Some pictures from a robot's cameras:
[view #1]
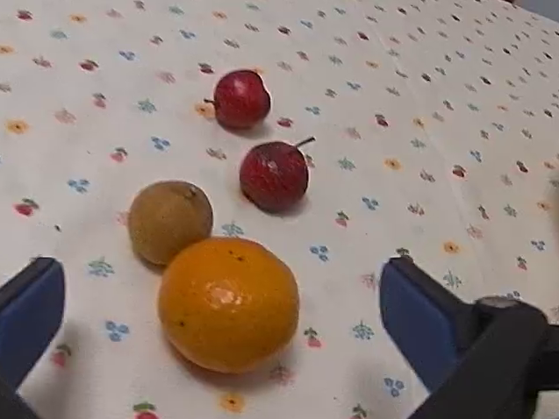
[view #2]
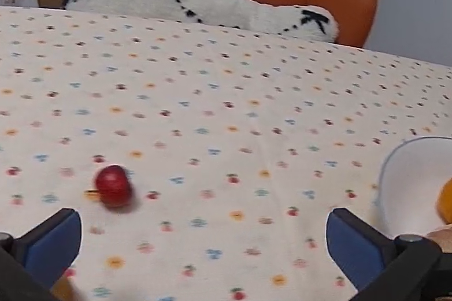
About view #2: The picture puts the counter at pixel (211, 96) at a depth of 357 mm.
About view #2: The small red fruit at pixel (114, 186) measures 20 mm across.
